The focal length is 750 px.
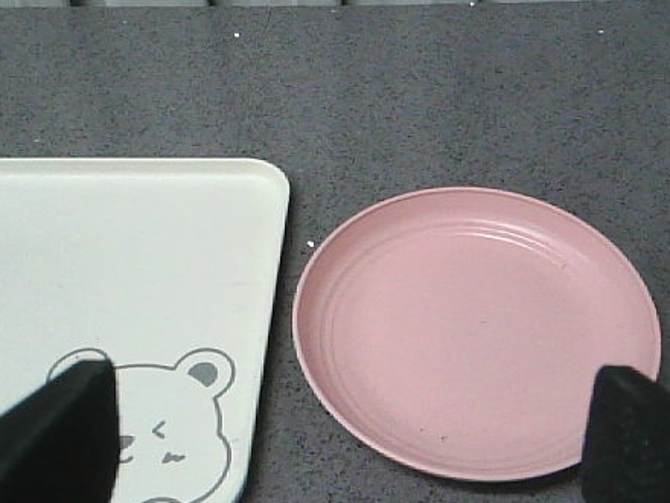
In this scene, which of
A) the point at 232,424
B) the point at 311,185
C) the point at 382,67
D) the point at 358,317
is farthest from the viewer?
the point at 382,67

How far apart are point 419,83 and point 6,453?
0.566 metres

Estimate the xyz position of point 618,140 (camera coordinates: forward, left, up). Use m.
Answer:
(0.556, -0.211, 0.082)

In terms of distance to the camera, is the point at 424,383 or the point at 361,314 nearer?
the point at 424,383

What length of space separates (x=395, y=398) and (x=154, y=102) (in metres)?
0.342

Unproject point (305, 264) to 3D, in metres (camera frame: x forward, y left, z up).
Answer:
(0.484, 0.019, -0.008)

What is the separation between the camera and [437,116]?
588 millimetres

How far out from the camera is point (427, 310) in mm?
448

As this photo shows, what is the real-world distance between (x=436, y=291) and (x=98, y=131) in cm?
30.7

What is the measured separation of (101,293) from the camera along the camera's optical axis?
0.474 metres

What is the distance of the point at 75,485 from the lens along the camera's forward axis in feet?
0.344

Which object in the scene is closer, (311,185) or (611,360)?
(611,360)

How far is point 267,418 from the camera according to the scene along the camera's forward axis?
412mm

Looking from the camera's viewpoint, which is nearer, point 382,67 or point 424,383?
point 424,383

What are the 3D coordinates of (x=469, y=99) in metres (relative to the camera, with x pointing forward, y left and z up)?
(0.600, -0.108, 0.121)

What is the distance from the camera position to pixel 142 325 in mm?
455

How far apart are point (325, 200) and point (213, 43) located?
0.782 feet

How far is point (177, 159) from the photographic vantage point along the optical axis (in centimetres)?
54.3

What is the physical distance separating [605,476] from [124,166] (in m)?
0.484

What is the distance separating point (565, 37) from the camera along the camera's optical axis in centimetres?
65.7

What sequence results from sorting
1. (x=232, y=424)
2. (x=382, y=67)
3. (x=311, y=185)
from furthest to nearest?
1. (x=382, y=67)
2. (x=311, y=185)
3. (x=232, y=424)

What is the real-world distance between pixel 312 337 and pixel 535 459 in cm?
13.3

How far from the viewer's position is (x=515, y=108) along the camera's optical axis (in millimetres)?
589
